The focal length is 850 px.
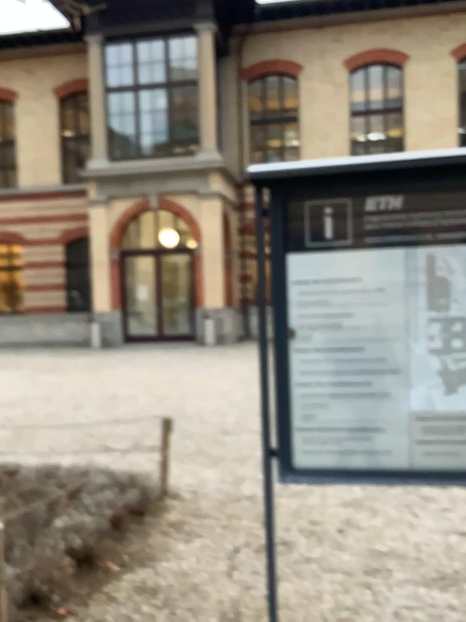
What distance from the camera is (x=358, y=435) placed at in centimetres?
309

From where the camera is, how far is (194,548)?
483 centimetres

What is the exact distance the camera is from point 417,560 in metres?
4.75

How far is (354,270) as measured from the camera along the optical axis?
310 cm

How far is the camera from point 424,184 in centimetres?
303

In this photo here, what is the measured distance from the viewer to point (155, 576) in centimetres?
441

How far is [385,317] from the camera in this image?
3.08 metres

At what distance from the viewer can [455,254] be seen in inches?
120

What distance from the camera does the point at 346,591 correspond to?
167 inches
